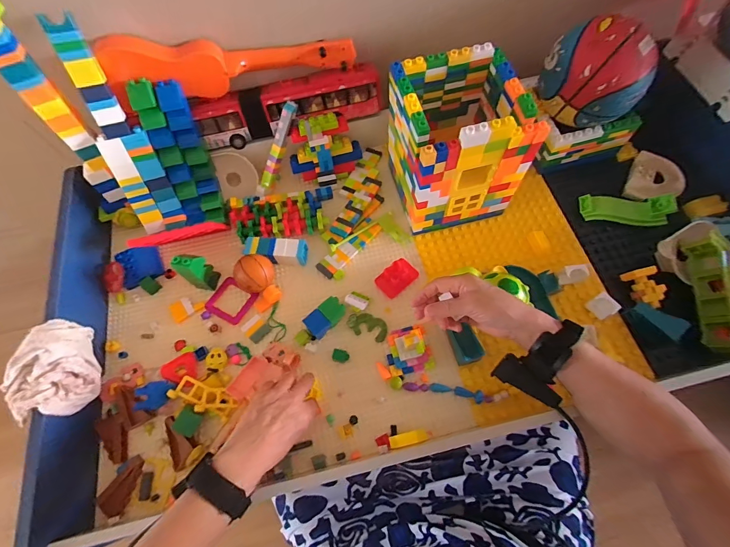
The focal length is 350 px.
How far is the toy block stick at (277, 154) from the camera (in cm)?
59.2
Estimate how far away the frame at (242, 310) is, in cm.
55.3
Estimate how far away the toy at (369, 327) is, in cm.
53.3
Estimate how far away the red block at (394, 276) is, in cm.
55.6
